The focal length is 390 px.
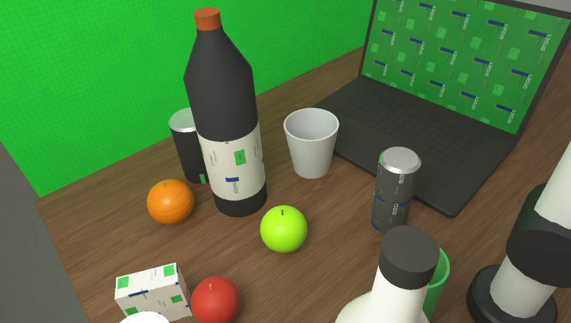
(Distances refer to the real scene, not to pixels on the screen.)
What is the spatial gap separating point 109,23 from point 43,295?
1280 mm

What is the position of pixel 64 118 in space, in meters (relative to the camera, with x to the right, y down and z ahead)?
(-0.495, -0.097, 0.877)

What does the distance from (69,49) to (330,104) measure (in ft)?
1.824

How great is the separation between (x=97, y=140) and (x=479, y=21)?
0.865m

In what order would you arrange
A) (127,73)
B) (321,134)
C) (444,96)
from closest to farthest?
(321,134) < (444,96) < (127,73)

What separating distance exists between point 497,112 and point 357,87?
0.283m

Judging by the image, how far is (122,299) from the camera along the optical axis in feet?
1.452

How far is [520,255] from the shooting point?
378 millimetres

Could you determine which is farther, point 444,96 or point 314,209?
point 444,96

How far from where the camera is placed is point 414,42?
780 mm

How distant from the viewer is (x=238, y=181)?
0.569 m

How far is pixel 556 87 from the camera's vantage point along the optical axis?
84.7 centimetres

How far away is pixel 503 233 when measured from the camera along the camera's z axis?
57.3 centimetres

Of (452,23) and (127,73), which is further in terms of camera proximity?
(127,73)

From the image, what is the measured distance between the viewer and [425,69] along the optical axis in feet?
2.565

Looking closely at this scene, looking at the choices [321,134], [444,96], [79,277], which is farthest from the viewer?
[444,96]

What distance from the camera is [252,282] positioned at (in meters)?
0.535

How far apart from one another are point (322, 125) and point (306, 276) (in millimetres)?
265

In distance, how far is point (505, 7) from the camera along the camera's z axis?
65.1cm

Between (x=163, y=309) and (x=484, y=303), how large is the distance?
1.259ft

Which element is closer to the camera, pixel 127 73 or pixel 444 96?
pixel 444 96

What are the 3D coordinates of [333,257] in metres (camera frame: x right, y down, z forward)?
(0.069, 0.137, 0.558)

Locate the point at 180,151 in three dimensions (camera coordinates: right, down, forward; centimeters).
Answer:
(-17.2, -1.6, 63.6)
